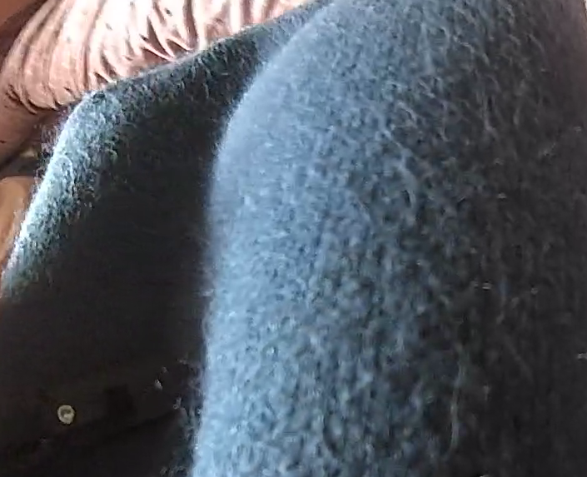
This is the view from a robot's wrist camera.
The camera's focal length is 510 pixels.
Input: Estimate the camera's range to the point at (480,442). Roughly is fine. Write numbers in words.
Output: Six centimetres.
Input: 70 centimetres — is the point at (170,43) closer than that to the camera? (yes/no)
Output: Yes.
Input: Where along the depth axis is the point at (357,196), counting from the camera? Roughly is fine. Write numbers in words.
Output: Nine centimetres.
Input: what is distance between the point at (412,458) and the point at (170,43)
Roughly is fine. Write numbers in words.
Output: Fifty-six centimetres.
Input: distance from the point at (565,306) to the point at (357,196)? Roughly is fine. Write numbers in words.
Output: Four centimetres.
